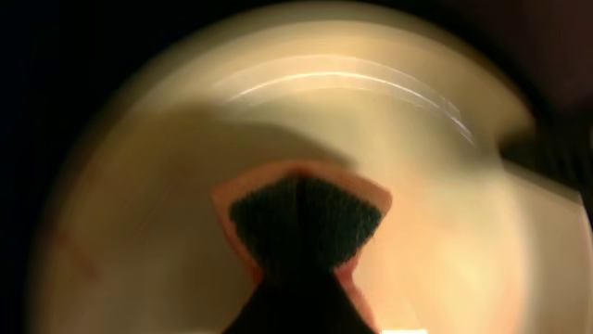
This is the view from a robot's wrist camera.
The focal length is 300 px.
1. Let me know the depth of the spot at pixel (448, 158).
11.9 cm
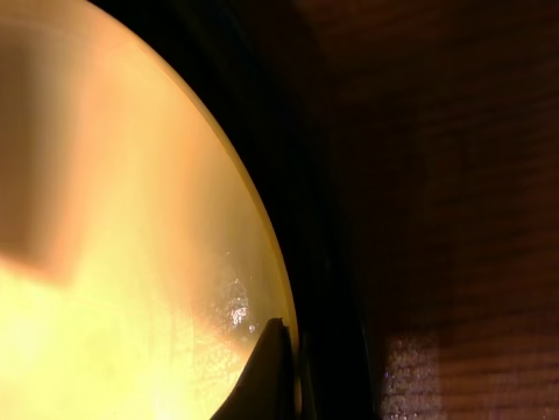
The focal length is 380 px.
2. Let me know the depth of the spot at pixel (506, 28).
8.6 cm
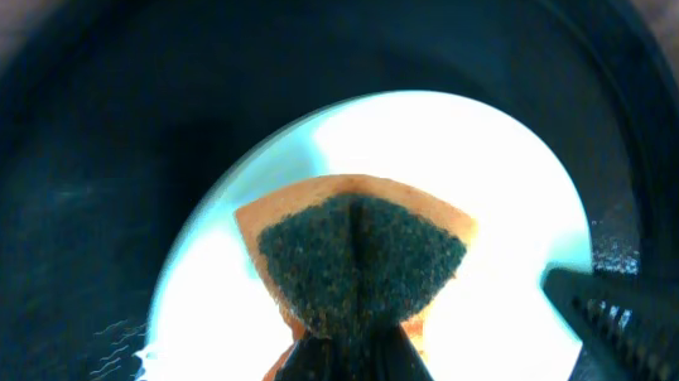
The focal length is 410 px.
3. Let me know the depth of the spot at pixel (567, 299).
17.9 cm
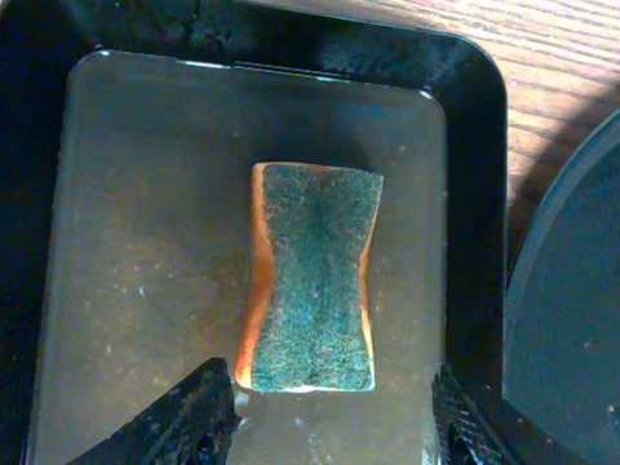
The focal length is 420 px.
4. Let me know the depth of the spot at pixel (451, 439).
8.2 cm
